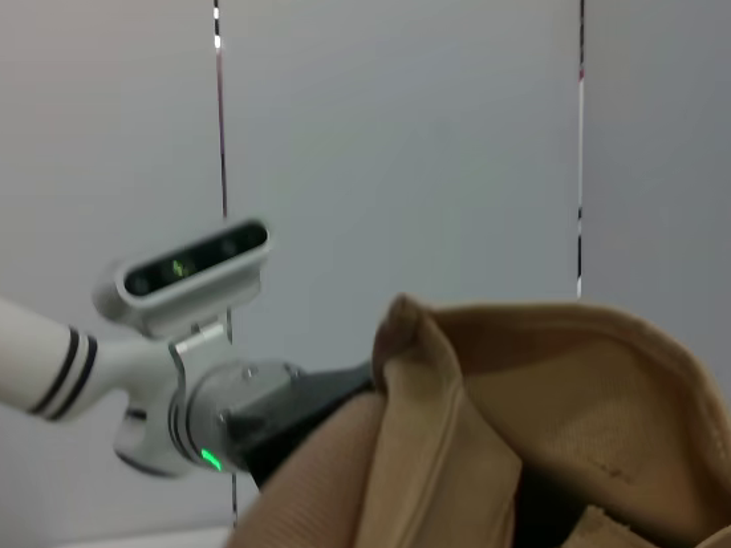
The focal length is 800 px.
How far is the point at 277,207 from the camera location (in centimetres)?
82.8

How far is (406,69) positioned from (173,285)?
50.5cm

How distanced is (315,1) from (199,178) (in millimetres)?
209

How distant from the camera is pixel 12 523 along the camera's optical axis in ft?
2.634

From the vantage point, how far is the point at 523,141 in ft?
2.843

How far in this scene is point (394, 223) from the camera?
2.806 ft

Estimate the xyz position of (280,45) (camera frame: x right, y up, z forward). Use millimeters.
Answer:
(-84, 227, 803)

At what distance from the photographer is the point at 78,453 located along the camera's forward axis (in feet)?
2.638

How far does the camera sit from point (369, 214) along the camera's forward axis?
0.848 m

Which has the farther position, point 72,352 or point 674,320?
point 674,320

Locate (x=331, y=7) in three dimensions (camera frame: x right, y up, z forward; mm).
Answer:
(-34, 266, 805)

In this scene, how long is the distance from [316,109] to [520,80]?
22.1 centimetres

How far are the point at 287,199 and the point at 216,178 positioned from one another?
0.073m

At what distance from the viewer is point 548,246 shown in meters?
0.893

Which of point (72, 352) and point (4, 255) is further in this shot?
point (4, 255)

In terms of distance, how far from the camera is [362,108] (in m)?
0.828

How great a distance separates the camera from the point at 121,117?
0.784m

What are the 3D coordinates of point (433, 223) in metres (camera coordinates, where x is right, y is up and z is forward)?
(0.073, 0.055, 0.864)

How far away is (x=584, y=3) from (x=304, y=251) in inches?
15.26

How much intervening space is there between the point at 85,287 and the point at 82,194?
9.1cm

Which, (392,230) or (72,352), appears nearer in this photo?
(72,352)
